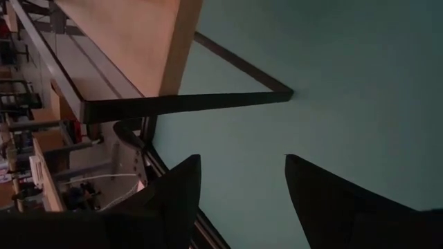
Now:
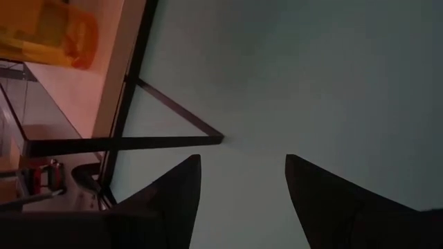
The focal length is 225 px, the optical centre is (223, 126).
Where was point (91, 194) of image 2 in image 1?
[134, 150]
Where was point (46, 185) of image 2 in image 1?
[86, 134]
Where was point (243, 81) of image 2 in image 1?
[327, 19]
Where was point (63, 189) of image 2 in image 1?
[100, 139]
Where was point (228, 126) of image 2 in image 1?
[301, 79]
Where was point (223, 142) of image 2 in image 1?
[293, 99]
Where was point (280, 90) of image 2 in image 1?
[388, 29]
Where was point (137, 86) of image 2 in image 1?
hidden
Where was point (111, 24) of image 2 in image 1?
out of view
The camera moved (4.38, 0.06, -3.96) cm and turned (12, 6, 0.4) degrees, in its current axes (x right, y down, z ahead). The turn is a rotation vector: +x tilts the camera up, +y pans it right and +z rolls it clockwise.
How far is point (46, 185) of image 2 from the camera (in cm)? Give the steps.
Match in image 1: (86, 134)
Lens distortion: small
Without the rotation = (86, 134) rotated by (-12, -6, -0.4) degrees = (46, 186)
Parallax in y = 186 - 185 = 1 px, too small to triangulate
Estimated depth ≈ 305.0 cm
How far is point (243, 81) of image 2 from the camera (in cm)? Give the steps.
Match in image 1: (327, 19)
Lens distortion: small
Without the rotation = (327, 19) rotated by (-12, -6, -0.4) degrees = (293, 75)
Parallax in x = 293 - 243 = 50 px
Pixels from centre = 293 - 223 = 70 px
Depth = (focal length × move right - pixels from centre × move ahead) / parallax = (225 × 4.38 - 70 × (-3.96)) / 50 = (985.5 - (-277.2)) / 50 = 1262.7 / 50 = 25.3 cm
